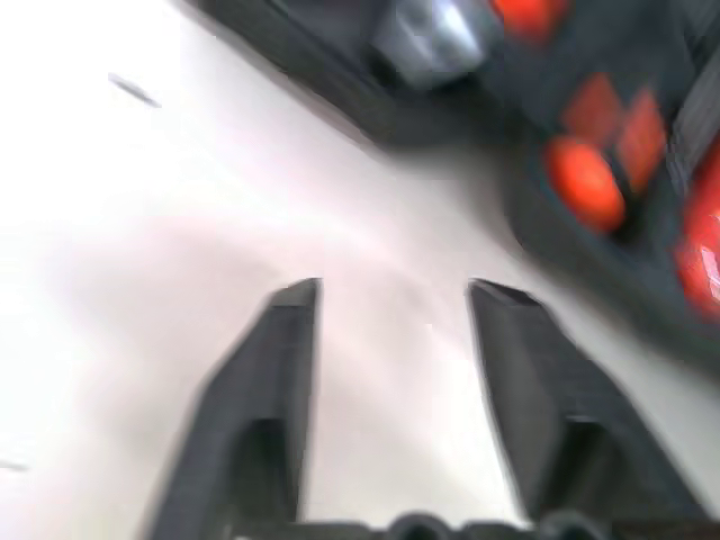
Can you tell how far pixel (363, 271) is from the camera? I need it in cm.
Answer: Roughly 12.9 cm
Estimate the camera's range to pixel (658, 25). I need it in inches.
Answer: Roughly 6.3 in
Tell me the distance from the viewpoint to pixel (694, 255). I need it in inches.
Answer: Roughly 4.9 in
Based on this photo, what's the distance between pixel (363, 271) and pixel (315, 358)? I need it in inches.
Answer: Roughly 1.2 in
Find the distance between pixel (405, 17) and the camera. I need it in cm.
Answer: Roughly 13.5 cm
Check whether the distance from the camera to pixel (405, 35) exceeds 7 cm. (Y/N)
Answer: Y
